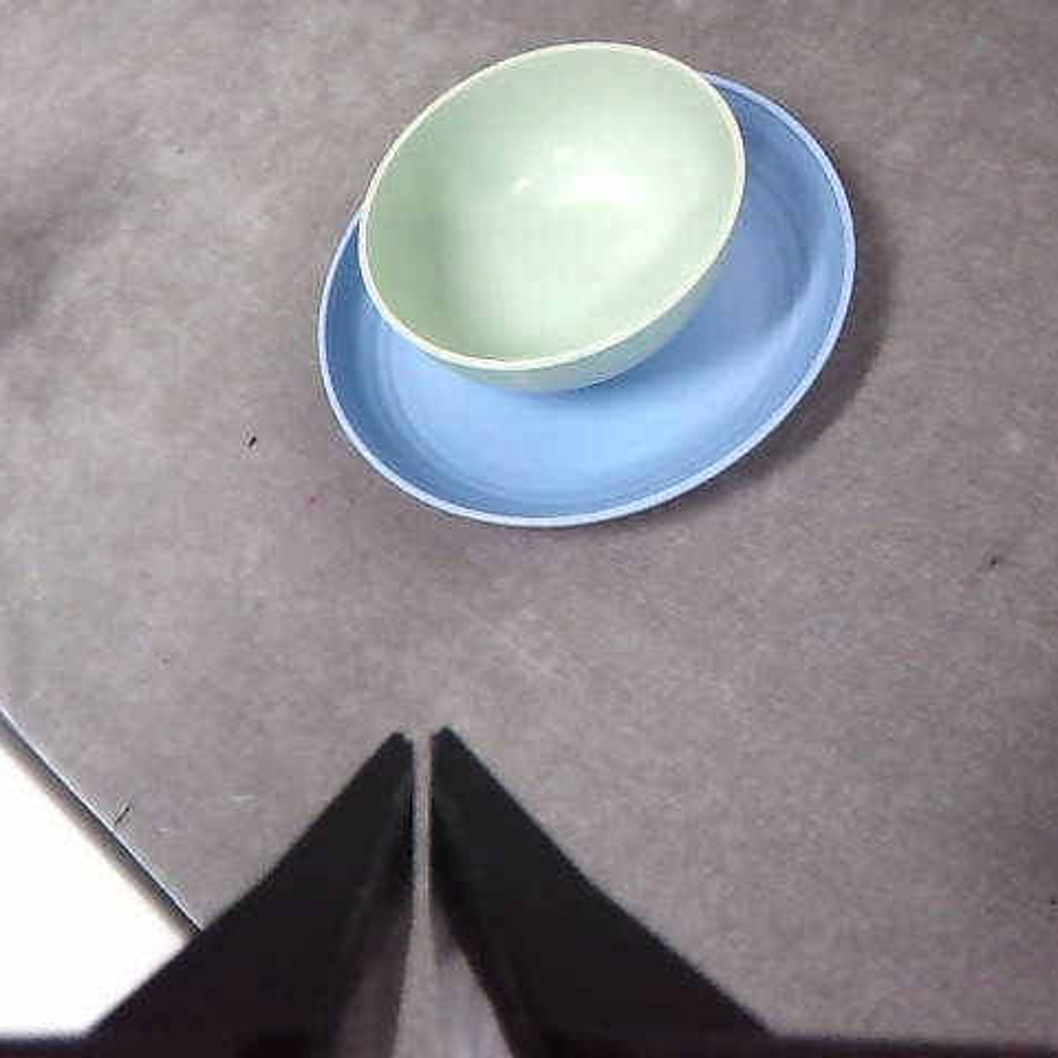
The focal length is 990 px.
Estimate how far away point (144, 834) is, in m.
0.374
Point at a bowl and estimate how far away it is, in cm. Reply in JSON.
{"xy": [547, 219], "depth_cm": 40.6}
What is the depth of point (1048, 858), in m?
0.279
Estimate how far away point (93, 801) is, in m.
0.386
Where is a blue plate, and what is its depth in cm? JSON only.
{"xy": [598, 452], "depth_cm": 36.8}
